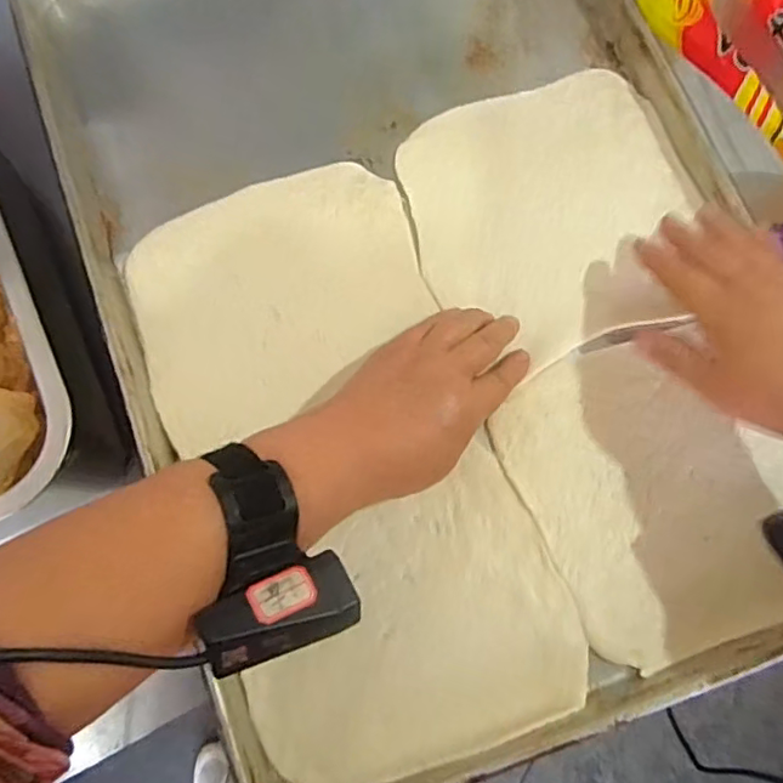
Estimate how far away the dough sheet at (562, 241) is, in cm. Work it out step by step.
Edges: (463, 105), (561, 361)
Actual size ≈ 18.5 cm
Size in the image = sqrt((561 - 463)^2 + (361 - 105)^2) = 274 px
Focal length ≈ 680 px
Distance from the camera = focal length * actual size / size in the image = 680 * 18.5 / 274 = 45.9 cm
